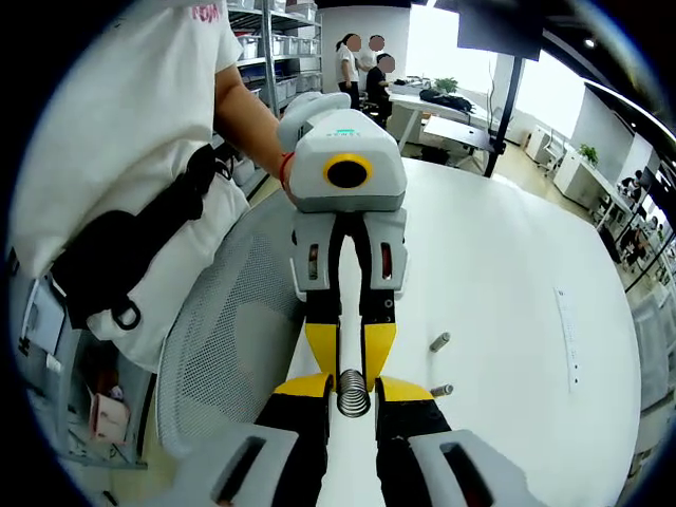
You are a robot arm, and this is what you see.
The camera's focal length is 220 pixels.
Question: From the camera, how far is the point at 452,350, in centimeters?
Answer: 32.9 centimeters

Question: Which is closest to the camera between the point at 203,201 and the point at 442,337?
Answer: the point at 203,201

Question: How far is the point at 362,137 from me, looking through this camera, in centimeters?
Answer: 10.3 centimeters

